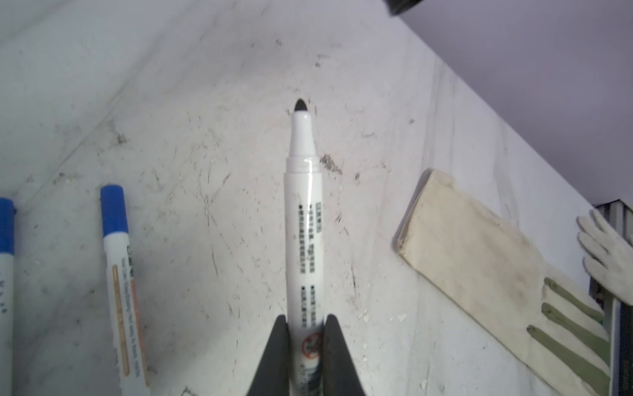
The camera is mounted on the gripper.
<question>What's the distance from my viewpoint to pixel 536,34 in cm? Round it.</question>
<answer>40 centimetres</answer>
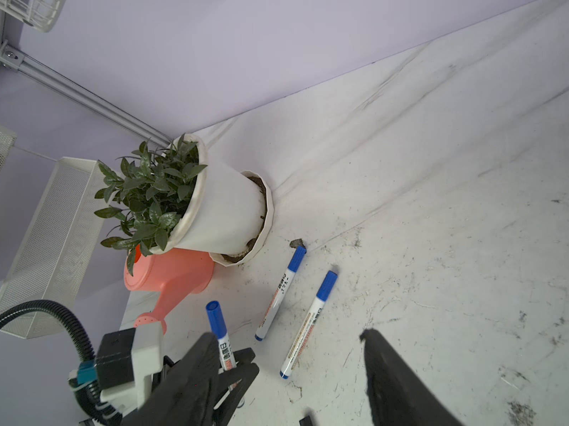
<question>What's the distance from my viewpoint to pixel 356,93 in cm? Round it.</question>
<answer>36 centimetres</answer>
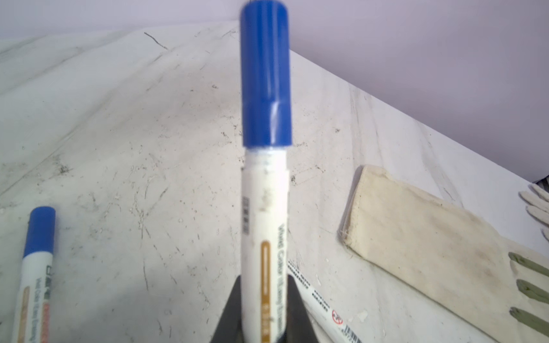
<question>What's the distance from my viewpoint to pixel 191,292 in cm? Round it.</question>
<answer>15 centimetres</answer>
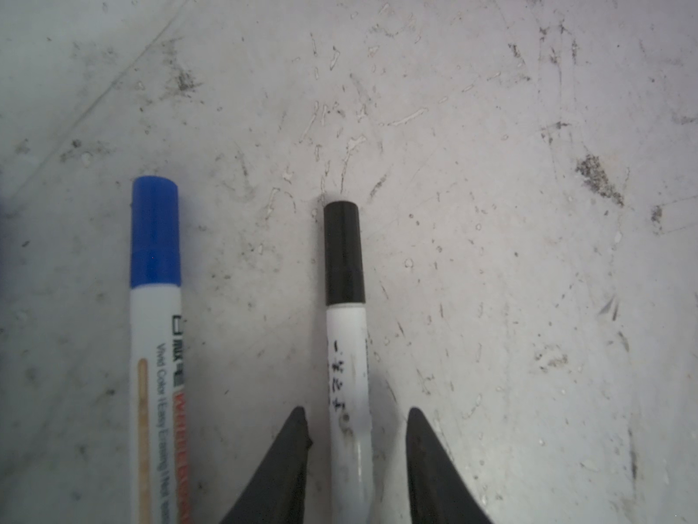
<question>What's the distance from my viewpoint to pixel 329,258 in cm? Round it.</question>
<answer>10 centimetres</answer>
